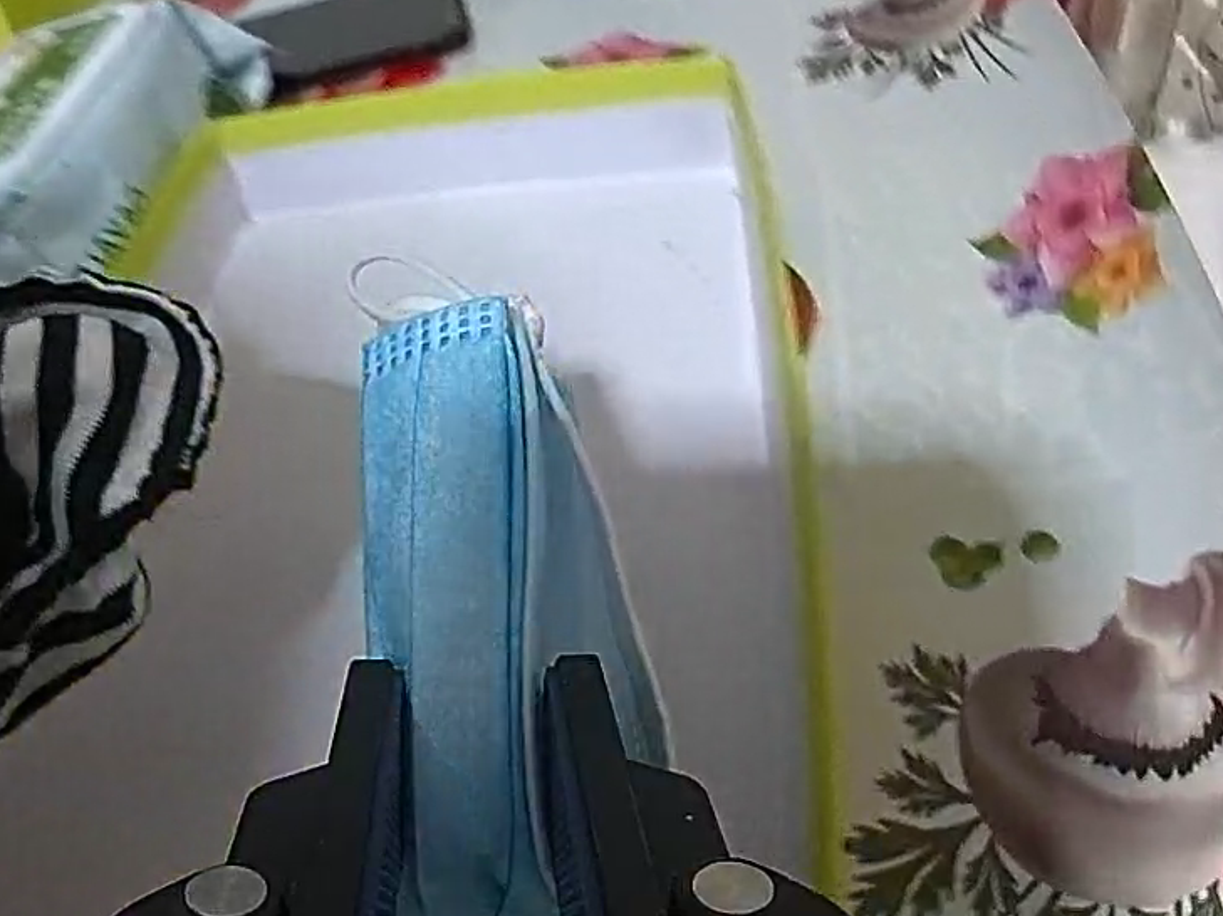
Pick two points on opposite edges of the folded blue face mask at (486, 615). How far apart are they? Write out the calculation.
Physical size ≈ 3.3 cm
Edge pixels: (365, 629), (627, 601)
Apparent size = √((627 - 365)² + (629 - 601)²) = 263 px
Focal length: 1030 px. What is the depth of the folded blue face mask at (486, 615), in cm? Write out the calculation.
Depth = focal length × physical size / apparent size = 1030 × 3.3 / 263 = 12.9 cm
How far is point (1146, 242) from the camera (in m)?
0.189
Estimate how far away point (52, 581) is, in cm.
12.2
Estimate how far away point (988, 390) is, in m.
0.198
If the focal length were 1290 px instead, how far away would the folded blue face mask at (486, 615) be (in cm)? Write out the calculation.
Depth = focal length × physical size / apparent size = 1290 × 3.3 / 263 = 16.2 cm
